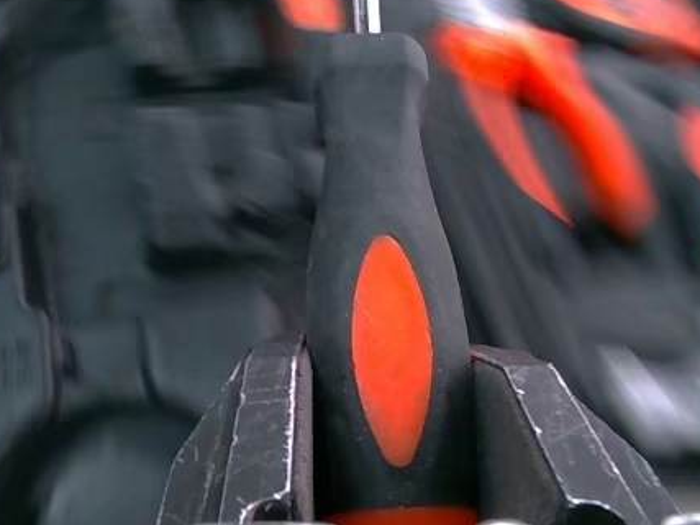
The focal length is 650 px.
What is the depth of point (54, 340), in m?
0.160
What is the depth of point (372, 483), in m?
0.081
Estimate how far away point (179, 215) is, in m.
0.180
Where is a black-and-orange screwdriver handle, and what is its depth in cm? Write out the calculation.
Location: (387, 343)
Opposite edges: (308, 304), (459, 296)
Apparent size = sqrt((459 - 308)^2 + (304 - 296)^2) = 151 px
Real size: about 2.1 cm
Depth = focal length * real size / apparent size = 650 * 2.1 / 151 = 9.0 cm
